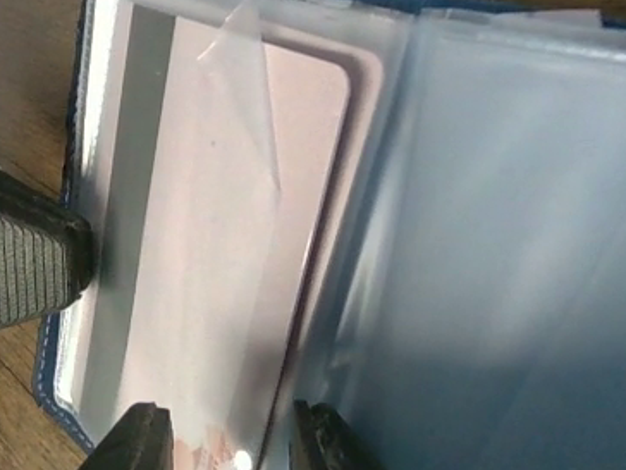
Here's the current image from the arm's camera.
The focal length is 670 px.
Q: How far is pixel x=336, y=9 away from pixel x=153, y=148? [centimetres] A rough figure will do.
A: Roughly 4 cm
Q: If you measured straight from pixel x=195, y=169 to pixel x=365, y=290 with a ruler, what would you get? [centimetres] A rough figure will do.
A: Roughly 3 cm
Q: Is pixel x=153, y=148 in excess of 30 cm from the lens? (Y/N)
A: N
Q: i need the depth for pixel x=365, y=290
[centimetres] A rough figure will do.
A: Roughly 9 cm
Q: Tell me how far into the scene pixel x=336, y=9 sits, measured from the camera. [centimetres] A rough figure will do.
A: Roughly 9 cm
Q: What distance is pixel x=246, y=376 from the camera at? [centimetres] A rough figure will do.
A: Roughly 10 cm
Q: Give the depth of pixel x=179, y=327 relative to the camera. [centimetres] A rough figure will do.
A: Roughly 11 cm
